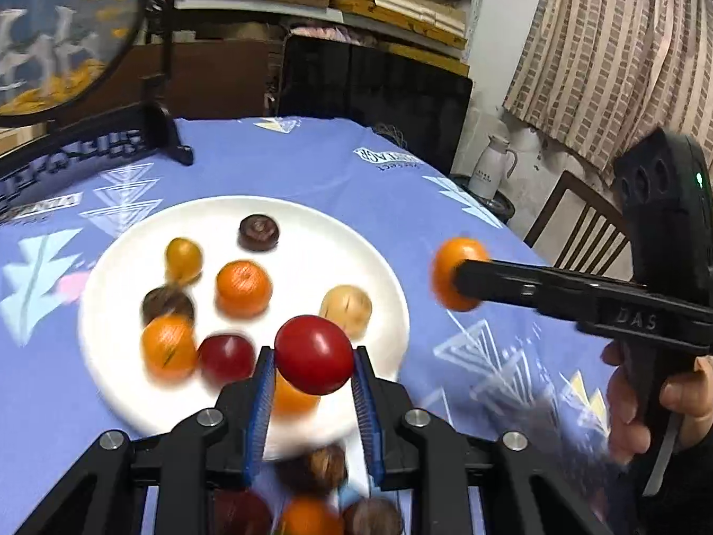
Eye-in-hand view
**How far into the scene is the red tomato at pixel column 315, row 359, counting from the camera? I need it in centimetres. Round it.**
The depth is 11cm.

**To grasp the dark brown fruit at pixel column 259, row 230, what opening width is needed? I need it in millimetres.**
Looks like 38mm.

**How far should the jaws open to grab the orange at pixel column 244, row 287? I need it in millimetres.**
About 42mm, judging by the image.

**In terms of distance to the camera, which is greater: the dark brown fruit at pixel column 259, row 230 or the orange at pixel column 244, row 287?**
The dark brown fruit is the more distant one.

